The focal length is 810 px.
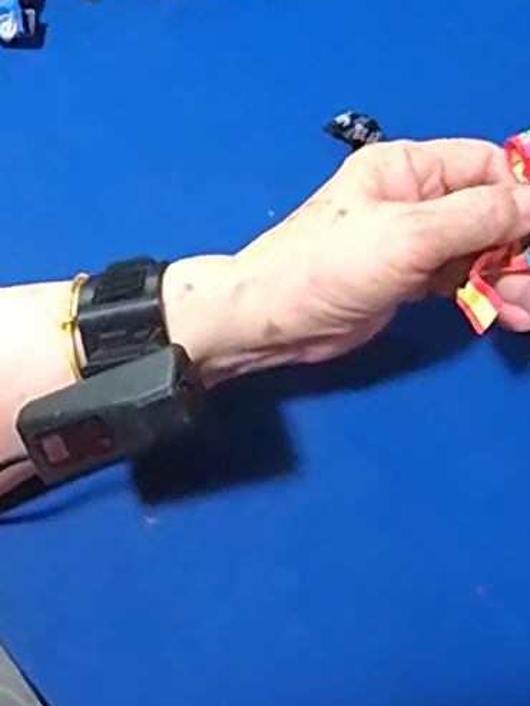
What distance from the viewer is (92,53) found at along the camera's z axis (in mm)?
464

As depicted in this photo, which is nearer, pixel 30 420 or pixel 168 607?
pixel 30 420

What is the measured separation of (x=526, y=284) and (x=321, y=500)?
0.455ft

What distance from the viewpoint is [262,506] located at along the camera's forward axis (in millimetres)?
397

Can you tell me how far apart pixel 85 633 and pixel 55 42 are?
0.314 metres

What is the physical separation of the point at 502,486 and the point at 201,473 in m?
0.140

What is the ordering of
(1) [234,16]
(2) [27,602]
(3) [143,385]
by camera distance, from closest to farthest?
(3) [143,385]
(2) [27,602]
(1) [234,16]

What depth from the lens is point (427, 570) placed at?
0.388m

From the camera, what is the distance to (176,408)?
0.948 ft

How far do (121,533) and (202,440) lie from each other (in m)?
0.055

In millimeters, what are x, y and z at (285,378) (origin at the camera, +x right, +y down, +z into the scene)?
(10, 11, 398)

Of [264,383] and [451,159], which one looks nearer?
[451,159]

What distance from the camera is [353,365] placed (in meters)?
0.401

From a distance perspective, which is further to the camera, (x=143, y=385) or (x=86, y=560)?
(x=86, y=560)

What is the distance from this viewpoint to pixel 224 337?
324 millimetres

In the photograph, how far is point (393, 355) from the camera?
1.322 feet

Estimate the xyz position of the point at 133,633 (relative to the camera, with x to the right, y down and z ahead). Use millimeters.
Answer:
(-59, 124, 391)

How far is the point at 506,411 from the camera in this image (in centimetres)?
39.7

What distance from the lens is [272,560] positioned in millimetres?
395

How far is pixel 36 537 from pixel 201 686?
0.099m

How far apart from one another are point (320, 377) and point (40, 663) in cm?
17.8

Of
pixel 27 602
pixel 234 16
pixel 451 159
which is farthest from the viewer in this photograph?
pixel 234 16

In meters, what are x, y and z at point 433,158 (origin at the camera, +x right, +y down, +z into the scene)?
(0.070, -0.080, 0.327)
